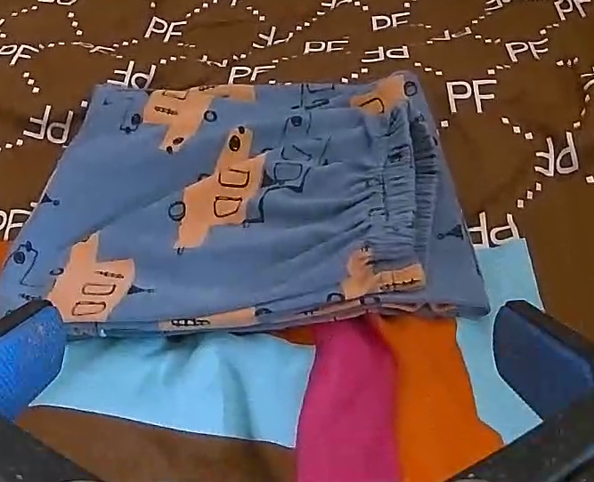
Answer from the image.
<question>distance camera the pants at [245, 207]
Answer in a sentence.</question>
<answer>The pants at [245, 207] is at a depth of 345 millimeters.</answer>
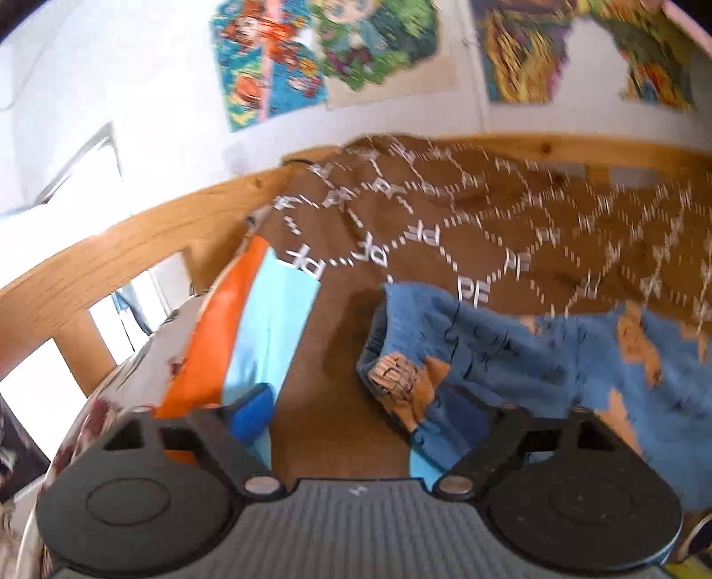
<question>distance camera the spot at pixel [389, 144]
Answer in a sentence.</question>
<answer>The spot at pixel [389, 144] is at a depth of 415 millimeters.</answer>
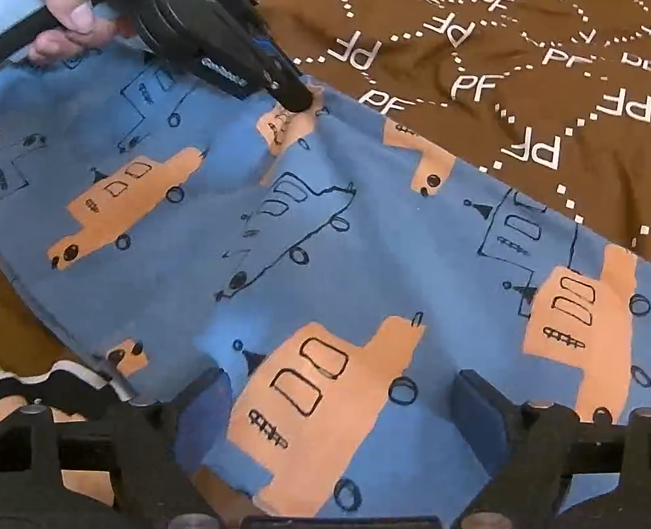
<question>distance camera the bed at [635, 69]
Answer in a sentence.</question>
<answer>The bed at [635, 69] is at a depth of 279 millimeters.</answer>
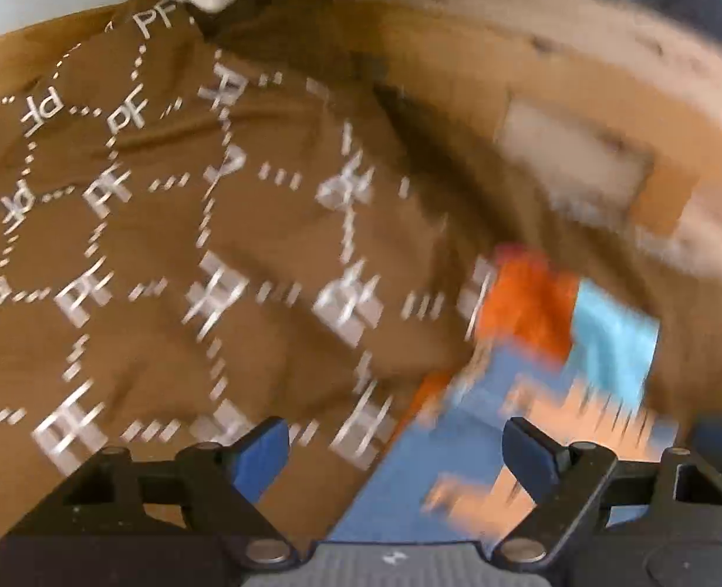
<question>distance camera the brown pants at [155, 239]
Answer in a sentence.</question>
<answer>The brown pants at [155, 239] is at a depth of 186 millimeters.</answer>
